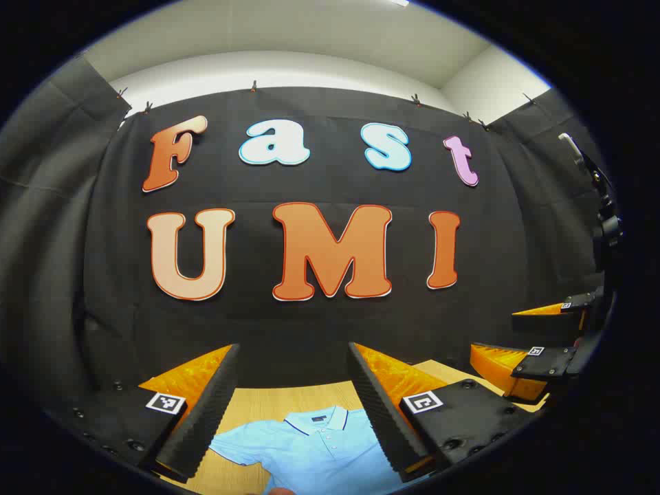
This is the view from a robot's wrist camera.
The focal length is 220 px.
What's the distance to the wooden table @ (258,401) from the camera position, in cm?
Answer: 50.3
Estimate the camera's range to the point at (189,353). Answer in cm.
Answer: 55.8
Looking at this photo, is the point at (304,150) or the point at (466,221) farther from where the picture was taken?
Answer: point at (466,221)
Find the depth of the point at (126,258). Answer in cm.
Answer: 53.5
